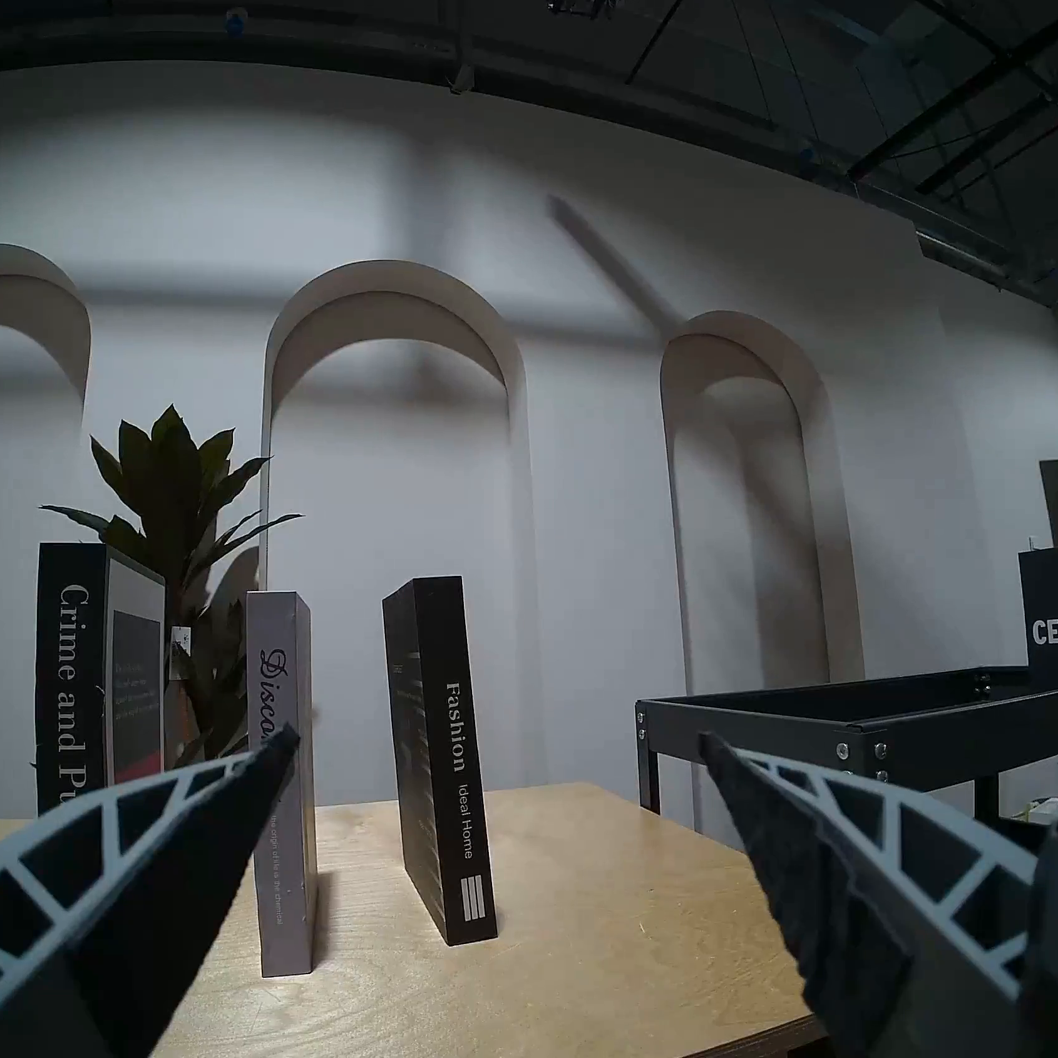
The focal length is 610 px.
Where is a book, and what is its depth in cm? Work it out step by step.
Pixel: (276, 612)
Opposite edges: (276, 591), (286, 974)
Size in the image = √((286 - 276)² + (974 - 591)²) = 383 px
Real size ≈ 23.9 cm
Distance = focal length × real size / size in the image = 610 × 23.9 / 383 = 38.1 cm
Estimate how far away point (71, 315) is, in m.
1.71
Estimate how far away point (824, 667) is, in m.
2.35
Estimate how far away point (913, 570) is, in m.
2.30
